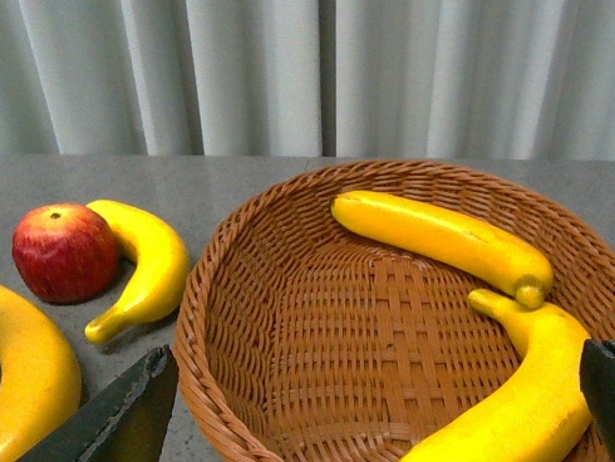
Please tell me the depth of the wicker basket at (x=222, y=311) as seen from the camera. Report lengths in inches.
11.6
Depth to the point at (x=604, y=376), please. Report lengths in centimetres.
9.0
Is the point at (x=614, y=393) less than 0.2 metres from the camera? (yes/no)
yes
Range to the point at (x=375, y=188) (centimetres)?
43.2
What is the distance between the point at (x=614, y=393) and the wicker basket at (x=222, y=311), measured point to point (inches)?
9.1
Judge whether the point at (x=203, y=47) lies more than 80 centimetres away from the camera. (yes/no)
no
